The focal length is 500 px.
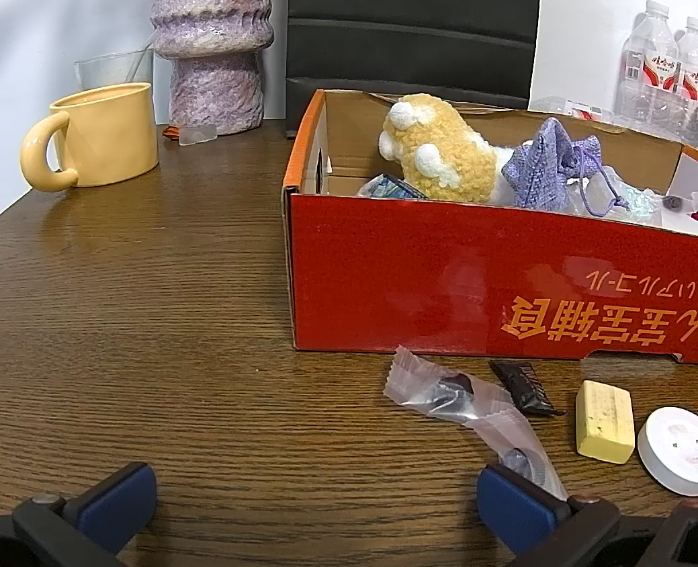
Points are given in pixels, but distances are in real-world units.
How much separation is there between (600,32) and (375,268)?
586 millimetres

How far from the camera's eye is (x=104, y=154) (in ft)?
1.242

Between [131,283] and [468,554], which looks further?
[131,283]

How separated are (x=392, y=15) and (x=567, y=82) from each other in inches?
10.84

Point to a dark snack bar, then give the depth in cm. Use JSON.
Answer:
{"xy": [522, 390], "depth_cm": 18.6}

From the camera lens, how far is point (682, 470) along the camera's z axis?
144 mm

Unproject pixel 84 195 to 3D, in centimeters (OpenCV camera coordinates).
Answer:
(-21.8, -7.9, 37.6)

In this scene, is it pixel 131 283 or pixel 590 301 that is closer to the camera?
pixel 590 301

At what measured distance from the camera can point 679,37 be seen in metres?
0.523

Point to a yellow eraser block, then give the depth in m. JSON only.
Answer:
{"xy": [604, 421], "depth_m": 0.162}

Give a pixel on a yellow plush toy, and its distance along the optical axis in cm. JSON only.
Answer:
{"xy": [440, 148], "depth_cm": 29.3}

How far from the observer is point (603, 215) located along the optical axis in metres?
0.232

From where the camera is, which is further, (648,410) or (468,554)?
(648,410)

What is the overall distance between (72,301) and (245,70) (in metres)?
0.360

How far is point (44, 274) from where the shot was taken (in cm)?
26.3

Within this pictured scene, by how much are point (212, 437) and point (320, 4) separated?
431mm

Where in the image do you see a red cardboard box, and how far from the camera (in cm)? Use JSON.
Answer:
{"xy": [522, 286], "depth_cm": 18.8}

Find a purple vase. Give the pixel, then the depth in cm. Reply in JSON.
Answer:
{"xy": [215, 25], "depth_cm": 44.4}

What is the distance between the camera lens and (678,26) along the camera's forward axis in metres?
0.520

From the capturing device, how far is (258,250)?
287 millimetres

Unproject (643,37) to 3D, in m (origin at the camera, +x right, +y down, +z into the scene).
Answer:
(0.372, -0.323, 0.501)

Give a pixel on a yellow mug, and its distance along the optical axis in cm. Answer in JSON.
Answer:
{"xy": [101, 136], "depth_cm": 37.0}

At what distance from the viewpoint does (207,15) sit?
436 millimetres
